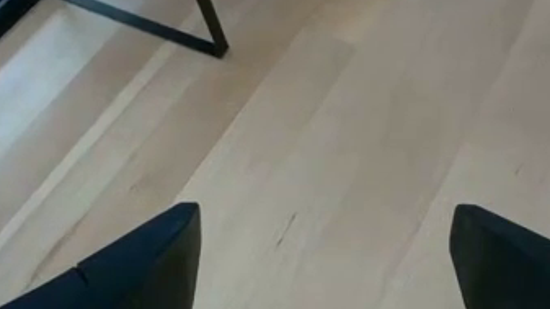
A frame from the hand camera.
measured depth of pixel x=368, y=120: 13.4 inches
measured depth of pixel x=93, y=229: 13.3 inches
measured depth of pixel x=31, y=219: 13.8 inches
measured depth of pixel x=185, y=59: 15.7 inches
